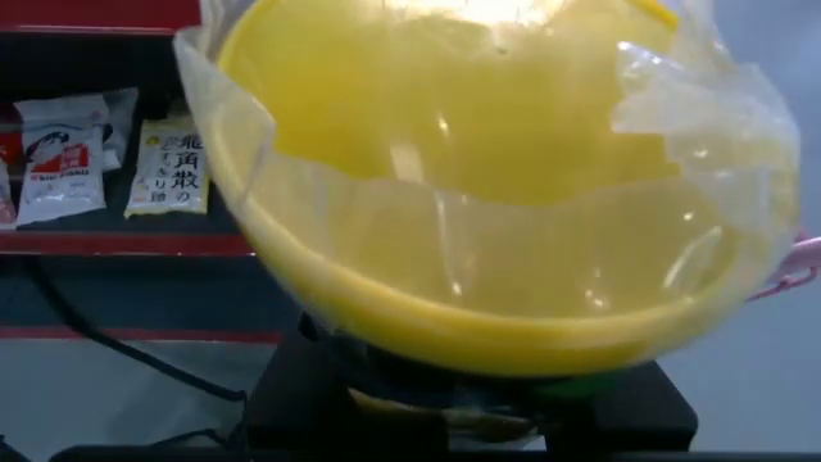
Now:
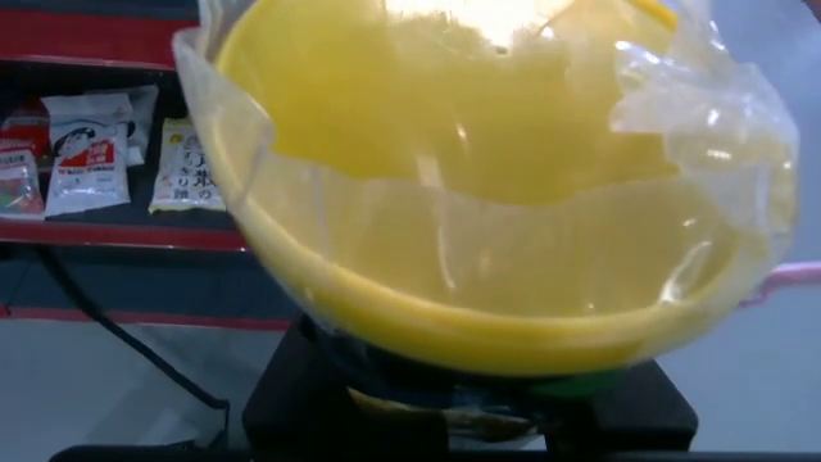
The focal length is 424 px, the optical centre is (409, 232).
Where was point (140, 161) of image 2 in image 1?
[116, 164]
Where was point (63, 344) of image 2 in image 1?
[55, 364]
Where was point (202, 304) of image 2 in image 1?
[195, 317]
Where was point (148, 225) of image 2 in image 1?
[124, 230]
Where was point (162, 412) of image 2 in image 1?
[156, 432]
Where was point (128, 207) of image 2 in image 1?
[103, 212]
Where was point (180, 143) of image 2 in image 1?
[157, 144]
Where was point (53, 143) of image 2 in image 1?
[25, 148]
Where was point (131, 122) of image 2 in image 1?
[107, 125]
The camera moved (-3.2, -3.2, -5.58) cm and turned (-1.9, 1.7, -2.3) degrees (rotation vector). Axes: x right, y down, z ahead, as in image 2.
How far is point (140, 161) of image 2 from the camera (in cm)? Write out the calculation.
In image 1: (116, 164)
Lens distortion: small
Corrected for the turn = (116, 164) rotated by (1.9, -1.7, 2.3) degrees = (98, 136)
Parallax in x = 98 - 140 = -42 px
Pixels from centre = 98 - 409 = -311 px
Depth = (focal length × move right - pixels from centre × move ahead) / parallax = (424 × (-3.2) - (-311) × (-5.58)) / (-42) = (-1356.8 - 1735.38) / (-42) = -3092.18 / (-42) = 73.6 cm
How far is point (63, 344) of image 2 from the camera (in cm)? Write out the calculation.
In image 1: (55, 364)
Lens distortion: small
Corrected for the turn = (55, 364) rotated by (1.9, -1.7, 2.3) degrees = (32, 337)
Parallax in x = 32 - 63 = -31 px
Pixels from centre = 32 - 409 = -377 px
Depth = (focal length × move right - pixels from centre × move ahead) / parallax = (424 × (-3.2) - (-377) × (-5.58)) / (-31) = (-1356.8 - 2103.66) / (-31) = -3460.46 / (-31) = 111.6 cm
